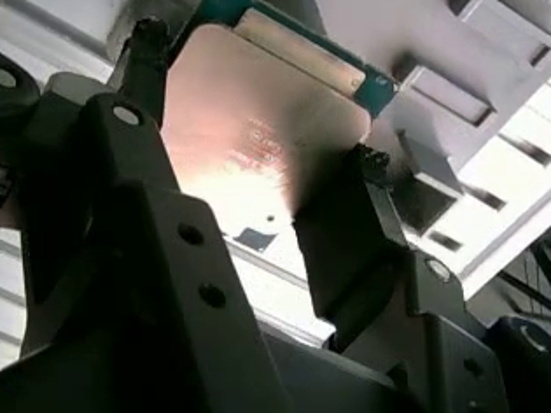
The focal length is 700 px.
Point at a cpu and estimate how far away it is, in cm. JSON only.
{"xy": [251, 112], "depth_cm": 14.1}
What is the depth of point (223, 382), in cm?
6.7
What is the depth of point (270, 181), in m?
0.15
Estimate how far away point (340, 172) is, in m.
0.15
